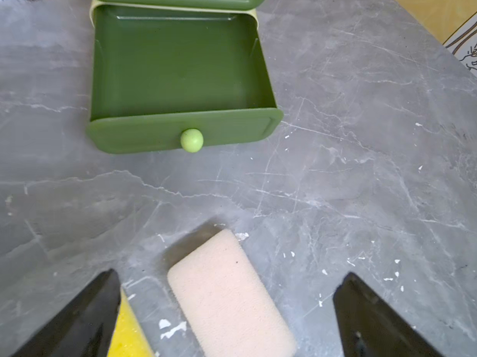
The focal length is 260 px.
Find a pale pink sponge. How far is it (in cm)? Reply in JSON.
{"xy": [240, 329], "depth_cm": 22.6}
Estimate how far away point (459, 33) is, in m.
0.495
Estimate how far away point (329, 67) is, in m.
0.398
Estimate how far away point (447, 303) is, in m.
0.279
